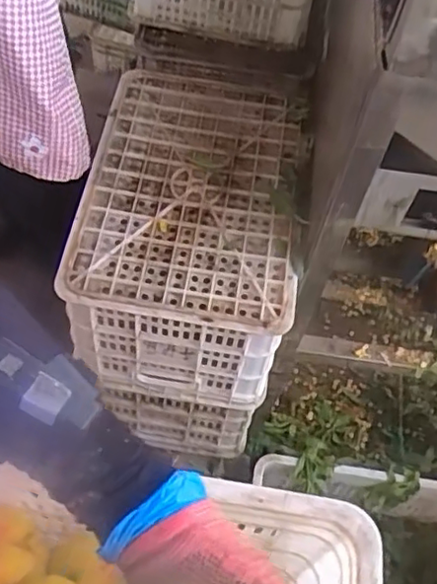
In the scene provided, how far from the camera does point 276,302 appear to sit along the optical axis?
2.959ft

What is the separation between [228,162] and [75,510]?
0.79 metres

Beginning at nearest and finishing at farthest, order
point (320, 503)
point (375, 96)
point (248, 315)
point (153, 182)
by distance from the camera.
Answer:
point (320, 503)
point (375, 96)
point (248, 315)
point (153, 182)

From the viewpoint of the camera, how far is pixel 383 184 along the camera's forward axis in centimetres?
83.6

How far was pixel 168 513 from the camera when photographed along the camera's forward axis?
343 millimetres

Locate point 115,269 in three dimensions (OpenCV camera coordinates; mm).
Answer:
(-155, -32, 925)

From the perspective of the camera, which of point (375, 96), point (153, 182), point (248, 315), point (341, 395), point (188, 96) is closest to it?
point (375, 96)

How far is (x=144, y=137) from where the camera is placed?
3.559 feet

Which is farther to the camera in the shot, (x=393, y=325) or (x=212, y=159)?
(x=393, y=325)

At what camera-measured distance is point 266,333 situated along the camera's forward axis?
2.909ft

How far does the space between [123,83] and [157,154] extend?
0.583 feet

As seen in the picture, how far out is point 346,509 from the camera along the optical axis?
1.520 ft

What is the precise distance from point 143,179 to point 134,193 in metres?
0.04

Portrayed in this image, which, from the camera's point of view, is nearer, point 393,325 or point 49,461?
point 49,461

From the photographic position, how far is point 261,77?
3.994 ft

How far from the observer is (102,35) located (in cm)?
203.6

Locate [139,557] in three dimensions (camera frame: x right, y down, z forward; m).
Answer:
(-0.045, 0.149, 0.340)

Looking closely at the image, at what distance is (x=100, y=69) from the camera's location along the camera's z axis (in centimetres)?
201.9

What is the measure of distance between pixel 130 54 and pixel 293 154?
1.18m

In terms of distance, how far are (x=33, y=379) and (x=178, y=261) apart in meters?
0.63

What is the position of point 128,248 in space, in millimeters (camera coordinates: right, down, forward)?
(-138, -65, 941)

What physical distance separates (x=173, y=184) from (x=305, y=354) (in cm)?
41.0

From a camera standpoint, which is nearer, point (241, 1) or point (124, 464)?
point (124, 464)
